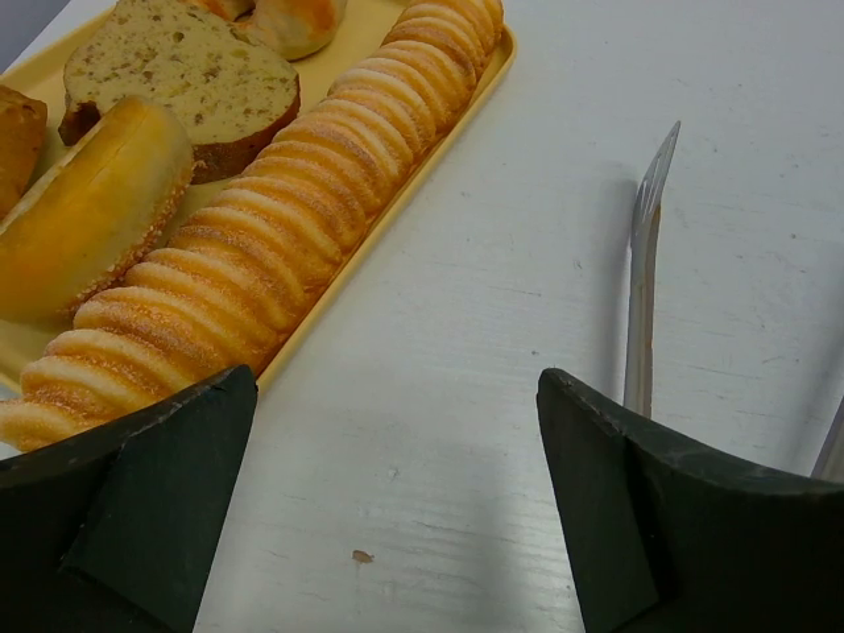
Q: A crop window is centered on the bagel. To re-center it on the long ridged loaf, which way should it slide, right or left?
A: right
Q: Scanning sideways across the image, starting from which edge, left or right, would the bagel turn up later?
A: right
Q: Would the long ridged loaf survive a crop that discards the right half of the image?
A: yes
